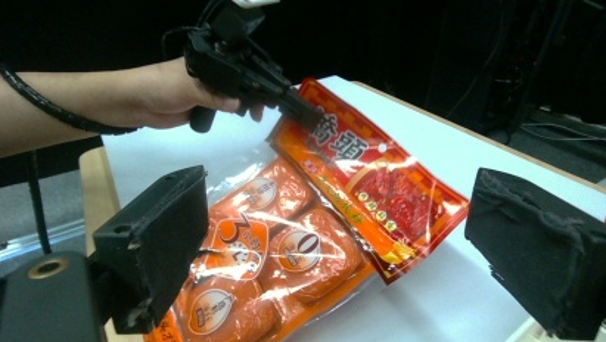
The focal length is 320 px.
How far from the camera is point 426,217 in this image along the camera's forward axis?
0.250 metres

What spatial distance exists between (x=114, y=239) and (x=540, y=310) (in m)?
0.091

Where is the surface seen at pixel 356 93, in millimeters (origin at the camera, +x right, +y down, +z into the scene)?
(110, -160, 661)

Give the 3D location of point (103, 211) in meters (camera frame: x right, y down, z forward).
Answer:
(-0.249, 0.051, 0.398)

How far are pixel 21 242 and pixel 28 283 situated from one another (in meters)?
1.554

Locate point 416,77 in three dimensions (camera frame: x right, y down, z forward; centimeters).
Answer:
(57.4, -47.4, 161.1)

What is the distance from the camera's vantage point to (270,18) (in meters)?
1.295

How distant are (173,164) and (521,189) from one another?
0.454 meters

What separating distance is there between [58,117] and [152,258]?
305mm

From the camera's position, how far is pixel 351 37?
1571 millimetres

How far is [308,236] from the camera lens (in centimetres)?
25.9

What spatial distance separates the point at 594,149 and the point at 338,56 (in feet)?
4.554

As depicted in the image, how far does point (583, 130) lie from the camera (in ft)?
5.736

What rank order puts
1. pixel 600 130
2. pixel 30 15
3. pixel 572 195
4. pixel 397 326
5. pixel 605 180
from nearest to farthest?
1. pixel 397 326
2. pixel 572 195
3. pixel 30 15
4. pixel 605 180
5. pixel 600 130

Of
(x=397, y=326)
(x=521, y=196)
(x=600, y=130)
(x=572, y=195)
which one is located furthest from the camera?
(x=600, y=130)

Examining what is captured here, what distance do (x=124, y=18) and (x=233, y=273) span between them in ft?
3.610

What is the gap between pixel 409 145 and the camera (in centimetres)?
48.9

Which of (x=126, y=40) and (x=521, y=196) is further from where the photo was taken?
(x=126, y=40)

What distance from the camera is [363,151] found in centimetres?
28.5

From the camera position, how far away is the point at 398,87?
1.701 meters

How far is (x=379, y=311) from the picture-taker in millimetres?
270

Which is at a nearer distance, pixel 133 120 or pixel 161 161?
pixel 133 120

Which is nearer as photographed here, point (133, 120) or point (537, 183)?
point (133, 120)
